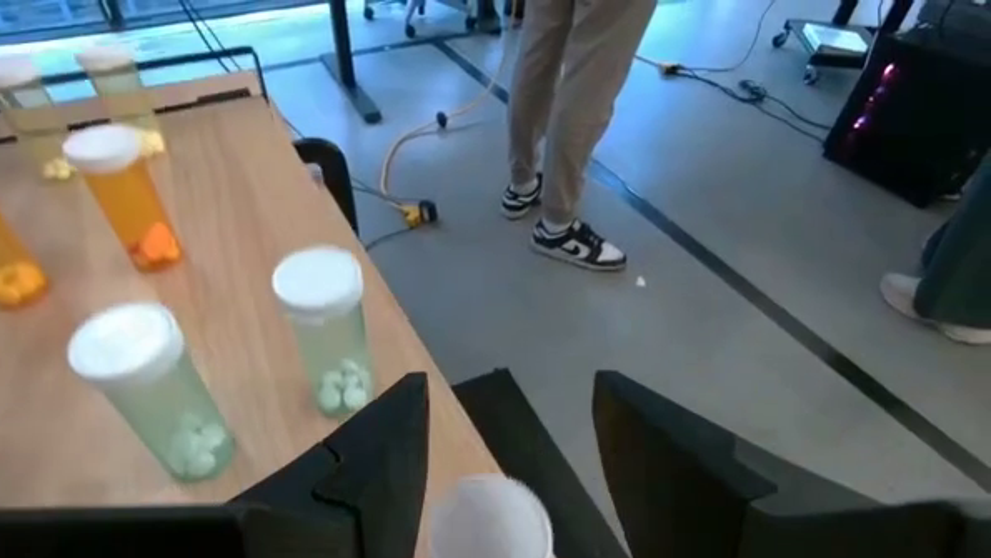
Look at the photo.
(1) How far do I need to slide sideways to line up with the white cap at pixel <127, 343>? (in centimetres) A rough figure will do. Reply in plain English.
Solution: Just about 10 centimetres to the left.
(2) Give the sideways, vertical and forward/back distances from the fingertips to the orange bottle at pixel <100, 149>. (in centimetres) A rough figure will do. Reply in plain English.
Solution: 16 centimetres to the left, 4 centimetres up and 12 centimetres forward, relative to the hand.
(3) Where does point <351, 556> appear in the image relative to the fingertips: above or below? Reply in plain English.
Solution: Point <351, 556> appears below the fingertips in the image.
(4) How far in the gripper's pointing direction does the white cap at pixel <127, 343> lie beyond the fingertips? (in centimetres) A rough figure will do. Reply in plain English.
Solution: About 3 centimetres along the axis.
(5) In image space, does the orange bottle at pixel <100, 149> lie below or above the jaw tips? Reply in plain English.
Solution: In the picture, the orange bottle at pixel <100, 149> is above the jaw tips.
